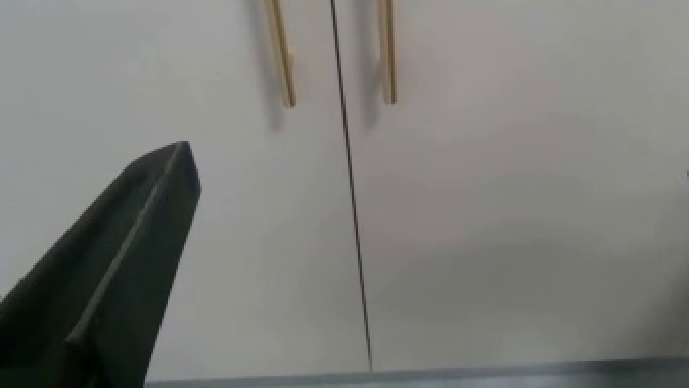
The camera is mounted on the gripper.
Input: What's the distance from my viewpoint to the white cabinet doors at (x=567, y=121) in millimeters? Leave out the unit.
Output: 570
Input: So how far is the white cabinet doors at (x=567, y=121) from point (x=260, y=146) in millimeters? Leave out the unit.
Output: 272
Input: How far is point (x=260, y=146) from where the picture was taken in millimeters? Leave out the unit.
Output: 598
